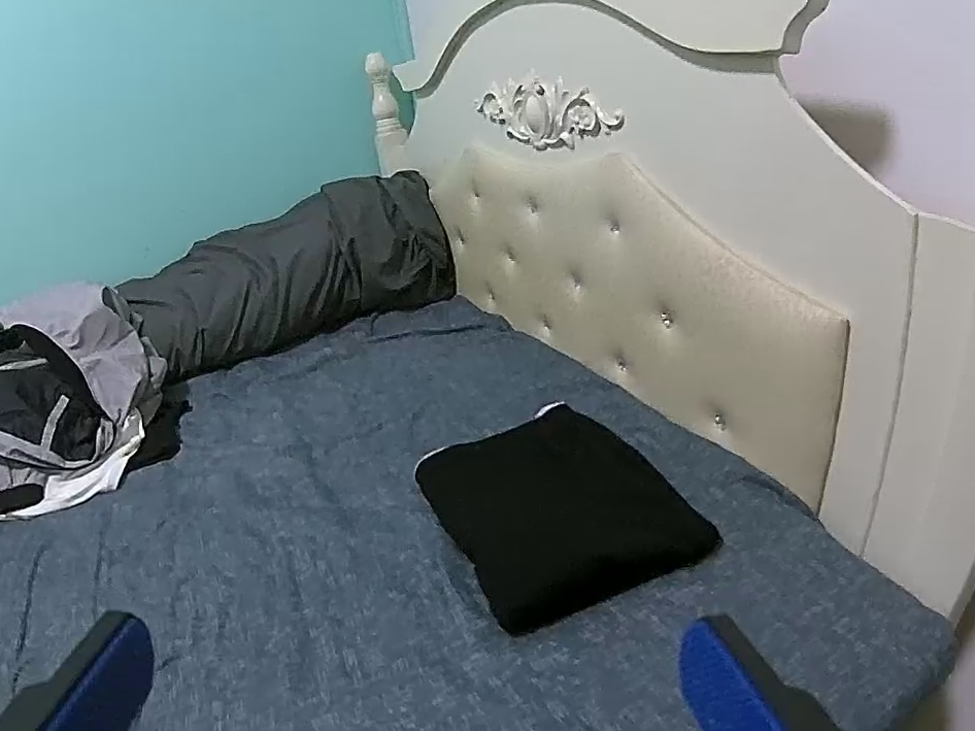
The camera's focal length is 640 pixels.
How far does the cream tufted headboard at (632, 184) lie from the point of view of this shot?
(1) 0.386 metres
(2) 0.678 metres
2

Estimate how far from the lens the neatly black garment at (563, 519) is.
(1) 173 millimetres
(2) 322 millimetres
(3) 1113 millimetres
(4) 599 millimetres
4

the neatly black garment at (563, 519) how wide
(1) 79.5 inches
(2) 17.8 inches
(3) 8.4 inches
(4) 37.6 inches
3

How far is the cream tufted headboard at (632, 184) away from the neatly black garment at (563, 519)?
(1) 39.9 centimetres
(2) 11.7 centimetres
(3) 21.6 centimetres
1

